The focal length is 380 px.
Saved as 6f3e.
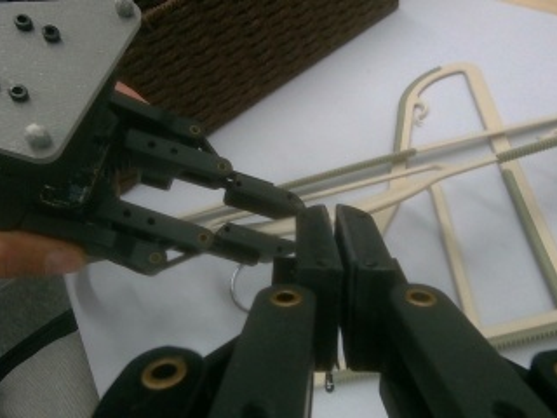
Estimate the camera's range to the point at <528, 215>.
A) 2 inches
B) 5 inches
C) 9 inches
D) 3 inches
C)
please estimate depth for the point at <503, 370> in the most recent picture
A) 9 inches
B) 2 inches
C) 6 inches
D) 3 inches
B)
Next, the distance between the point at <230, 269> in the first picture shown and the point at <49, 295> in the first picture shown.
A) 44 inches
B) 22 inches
A)
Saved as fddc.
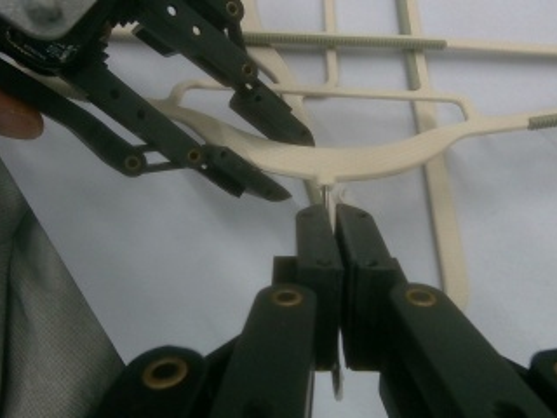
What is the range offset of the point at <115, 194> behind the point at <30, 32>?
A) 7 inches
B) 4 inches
B)
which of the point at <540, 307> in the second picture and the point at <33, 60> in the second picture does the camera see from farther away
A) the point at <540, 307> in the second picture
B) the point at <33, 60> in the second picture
A)
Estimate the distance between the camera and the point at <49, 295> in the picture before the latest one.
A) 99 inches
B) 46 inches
B)
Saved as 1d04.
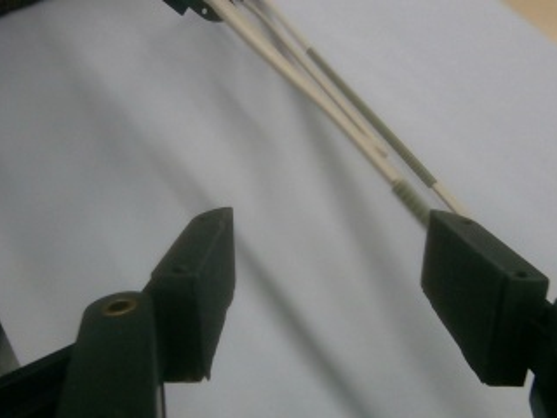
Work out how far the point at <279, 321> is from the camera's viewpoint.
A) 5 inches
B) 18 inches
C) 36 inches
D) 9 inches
D)
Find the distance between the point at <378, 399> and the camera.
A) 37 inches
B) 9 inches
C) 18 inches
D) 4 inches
B)
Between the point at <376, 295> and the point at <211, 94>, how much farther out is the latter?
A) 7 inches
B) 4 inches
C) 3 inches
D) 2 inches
C)
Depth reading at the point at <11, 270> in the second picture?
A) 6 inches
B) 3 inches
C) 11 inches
C)
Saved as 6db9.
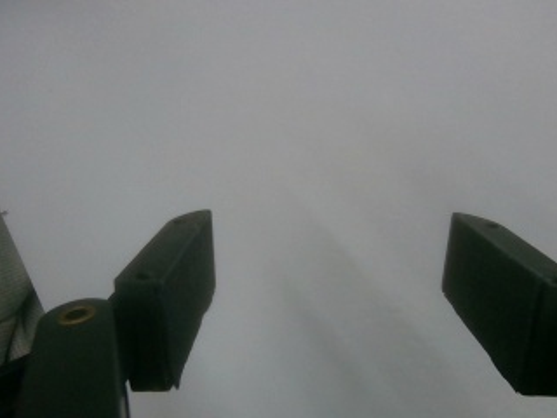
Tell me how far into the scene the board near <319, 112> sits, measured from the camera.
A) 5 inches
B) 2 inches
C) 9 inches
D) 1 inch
C)
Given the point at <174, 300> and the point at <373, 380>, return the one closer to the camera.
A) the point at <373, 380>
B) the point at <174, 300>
B)
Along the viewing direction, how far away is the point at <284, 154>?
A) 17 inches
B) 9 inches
B)
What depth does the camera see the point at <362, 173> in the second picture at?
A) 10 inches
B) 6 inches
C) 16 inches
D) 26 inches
B)
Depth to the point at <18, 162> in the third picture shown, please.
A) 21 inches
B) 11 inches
B)
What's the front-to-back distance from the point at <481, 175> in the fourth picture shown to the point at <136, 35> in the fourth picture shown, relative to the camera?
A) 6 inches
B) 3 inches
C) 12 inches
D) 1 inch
B)
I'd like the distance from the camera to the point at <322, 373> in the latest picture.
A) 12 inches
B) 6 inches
B)
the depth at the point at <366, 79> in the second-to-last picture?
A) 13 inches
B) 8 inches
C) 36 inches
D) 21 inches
A)
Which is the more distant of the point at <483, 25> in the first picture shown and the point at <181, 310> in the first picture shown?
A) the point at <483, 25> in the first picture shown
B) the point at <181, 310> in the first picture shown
A)
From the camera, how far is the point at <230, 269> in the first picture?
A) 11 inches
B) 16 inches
A)
